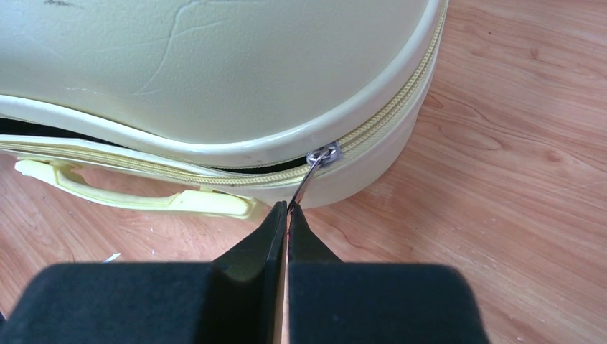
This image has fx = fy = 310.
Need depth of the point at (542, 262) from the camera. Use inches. The point at (542, 262) sits about 7.6 in away.
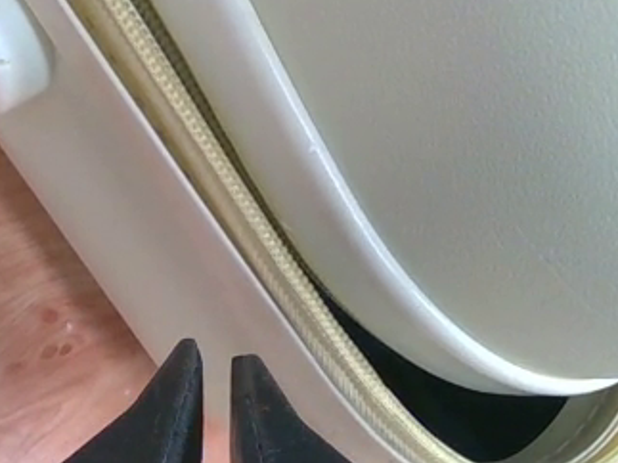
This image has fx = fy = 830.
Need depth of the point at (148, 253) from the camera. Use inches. The point at (148, 253) sits about 7.2 in away.
